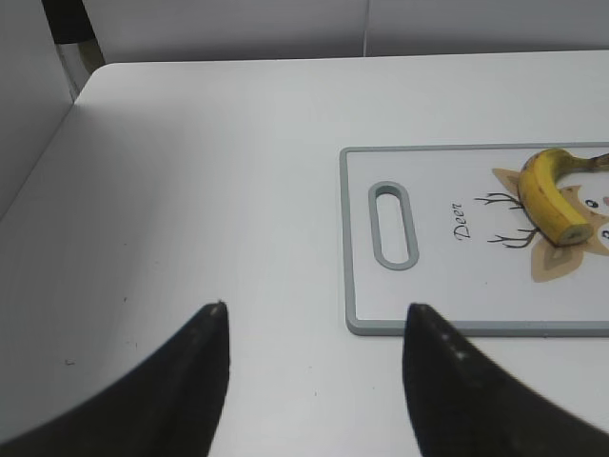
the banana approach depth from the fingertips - 0.278 metres.
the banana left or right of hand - Right.
